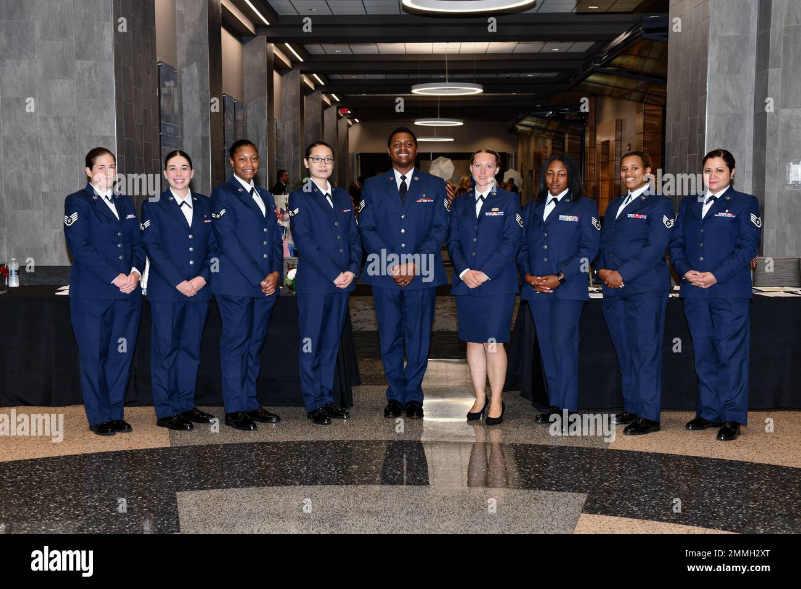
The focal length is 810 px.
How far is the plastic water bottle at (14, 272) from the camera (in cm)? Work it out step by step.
Edge pixels: (13, 258), (13, 287)
Real size ~ 21.8 cm
Size in the image = 287 - 258 = 29 px
Distance = focal length * real size / size in the image = 810 * 21.8 / 29 = 608.9 cm
